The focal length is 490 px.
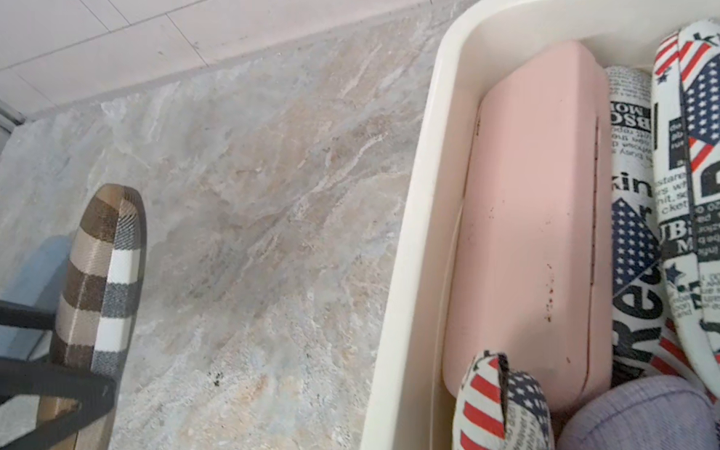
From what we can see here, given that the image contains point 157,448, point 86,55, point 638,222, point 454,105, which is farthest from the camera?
point 86,55

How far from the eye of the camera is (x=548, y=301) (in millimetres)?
183

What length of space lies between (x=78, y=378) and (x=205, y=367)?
0.211 metres

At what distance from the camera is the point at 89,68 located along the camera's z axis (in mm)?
710

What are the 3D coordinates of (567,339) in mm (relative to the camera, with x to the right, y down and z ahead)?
(75, 38, 174)

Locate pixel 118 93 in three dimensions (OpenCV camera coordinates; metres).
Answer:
(-0.360, -0.186, 0.743)

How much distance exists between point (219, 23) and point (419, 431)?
0.562m

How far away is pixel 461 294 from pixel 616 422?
0.082 metres

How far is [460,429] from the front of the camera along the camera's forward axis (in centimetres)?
15.2

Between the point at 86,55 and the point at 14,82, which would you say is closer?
the point at 86,55

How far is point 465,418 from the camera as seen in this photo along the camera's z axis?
15.0cm

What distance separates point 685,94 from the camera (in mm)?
197

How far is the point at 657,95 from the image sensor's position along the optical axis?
0.211m

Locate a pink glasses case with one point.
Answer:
(535, 223)

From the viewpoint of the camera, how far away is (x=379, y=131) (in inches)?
19.55

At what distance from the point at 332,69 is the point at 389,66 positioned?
7.6 centimetres

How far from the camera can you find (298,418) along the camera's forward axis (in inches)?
15.70

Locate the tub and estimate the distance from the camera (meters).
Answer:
(403, 274), 0.215 meters

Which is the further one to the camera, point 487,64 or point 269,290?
point 269,290
